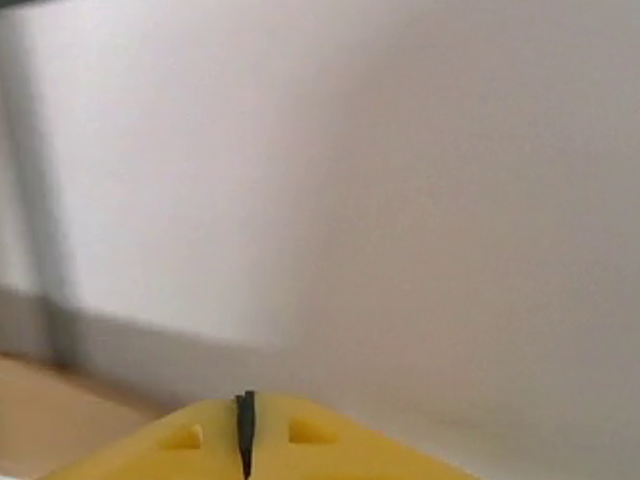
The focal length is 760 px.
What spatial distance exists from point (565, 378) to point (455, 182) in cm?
2.9

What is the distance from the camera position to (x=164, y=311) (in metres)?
0.115

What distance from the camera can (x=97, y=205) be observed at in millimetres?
114

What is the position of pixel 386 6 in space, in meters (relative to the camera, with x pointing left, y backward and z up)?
(-0.009, -0.102, 0.031)

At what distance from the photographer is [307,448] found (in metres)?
0.078

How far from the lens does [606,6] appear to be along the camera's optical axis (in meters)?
0.097

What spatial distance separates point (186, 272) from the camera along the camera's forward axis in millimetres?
114

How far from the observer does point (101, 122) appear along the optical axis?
0.367 feet

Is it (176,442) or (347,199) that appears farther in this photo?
(347,199)

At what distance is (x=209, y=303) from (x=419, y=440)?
3.5cm

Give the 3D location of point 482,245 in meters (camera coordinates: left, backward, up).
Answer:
(-0.021, -0.105, -0.001)

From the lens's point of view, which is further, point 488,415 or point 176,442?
point 488,415

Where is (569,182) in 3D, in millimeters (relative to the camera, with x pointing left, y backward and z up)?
(-32, -102, 8)

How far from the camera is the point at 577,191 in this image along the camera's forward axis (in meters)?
0.102

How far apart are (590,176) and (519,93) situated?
1.4 centimetres

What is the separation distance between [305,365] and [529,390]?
3.0 centimetres

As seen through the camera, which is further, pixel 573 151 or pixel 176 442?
pixel 573 151

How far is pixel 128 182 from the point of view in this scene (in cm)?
11.3

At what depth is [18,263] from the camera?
0.119 metres

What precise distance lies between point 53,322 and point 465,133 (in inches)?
2.73

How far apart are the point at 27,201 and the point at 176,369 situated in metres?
0.035
